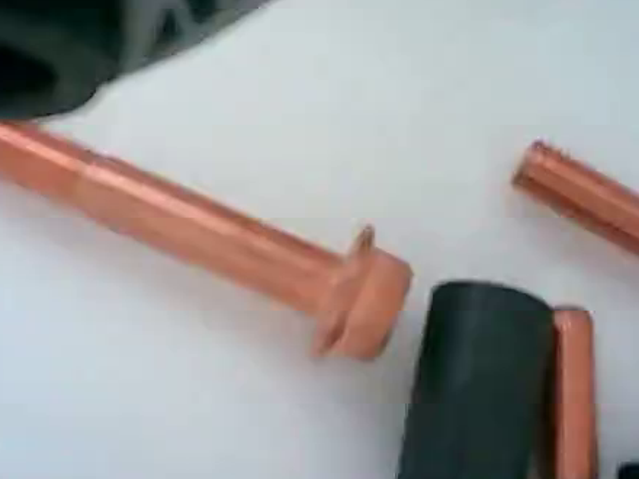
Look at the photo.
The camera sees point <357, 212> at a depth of 22 centimetres.
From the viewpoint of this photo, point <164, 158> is 21 centimetres away.
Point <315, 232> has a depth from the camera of 22 centimetres.
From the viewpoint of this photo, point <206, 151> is 21 centimetres away.
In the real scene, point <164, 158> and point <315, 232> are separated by 5 centimetres, point to point.
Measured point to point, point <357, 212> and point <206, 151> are 5 centimetres apart.
